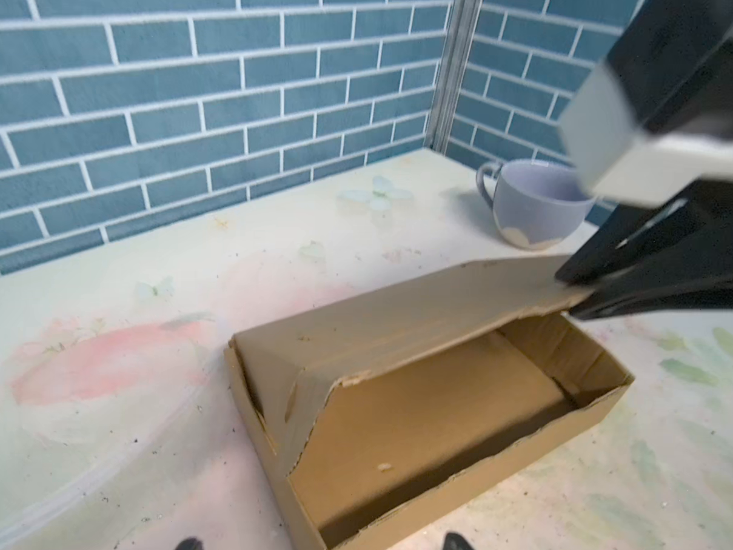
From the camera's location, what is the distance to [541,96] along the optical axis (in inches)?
29.27

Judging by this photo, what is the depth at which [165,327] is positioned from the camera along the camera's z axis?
1.279 ft

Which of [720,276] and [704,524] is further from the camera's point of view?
[704,524]

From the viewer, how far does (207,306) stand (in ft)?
1.39

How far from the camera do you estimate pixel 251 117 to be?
1.938ft

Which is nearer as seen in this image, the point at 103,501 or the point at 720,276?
the point at 720,276

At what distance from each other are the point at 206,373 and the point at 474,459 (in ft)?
0.79

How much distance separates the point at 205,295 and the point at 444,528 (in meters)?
0.32

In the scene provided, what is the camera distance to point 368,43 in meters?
0.68

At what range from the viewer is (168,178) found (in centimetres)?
54.1

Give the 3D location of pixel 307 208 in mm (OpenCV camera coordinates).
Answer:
(-92, -88, 608)

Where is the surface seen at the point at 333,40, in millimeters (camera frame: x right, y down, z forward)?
(-54, -318, 632)

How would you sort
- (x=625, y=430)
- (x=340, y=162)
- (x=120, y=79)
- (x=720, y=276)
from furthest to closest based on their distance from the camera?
(x=340, y=162) > (x=120, y=79) > (x=625, y=430) > (x=720, y=276)

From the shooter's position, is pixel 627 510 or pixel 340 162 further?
pixel 340 162

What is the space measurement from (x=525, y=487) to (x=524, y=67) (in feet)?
2.14

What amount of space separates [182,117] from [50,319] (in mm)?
281

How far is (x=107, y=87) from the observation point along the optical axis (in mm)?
445

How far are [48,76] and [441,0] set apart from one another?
61.2 centimetres

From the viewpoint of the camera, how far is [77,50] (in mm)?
413

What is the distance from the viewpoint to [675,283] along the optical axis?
180mm

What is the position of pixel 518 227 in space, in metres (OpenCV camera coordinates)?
(0.192, -0.053, 0.567)

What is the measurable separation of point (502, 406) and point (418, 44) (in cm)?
61.4

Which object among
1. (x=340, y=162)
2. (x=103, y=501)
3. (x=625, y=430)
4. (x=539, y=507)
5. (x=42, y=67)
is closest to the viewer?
(x=103, y=501)
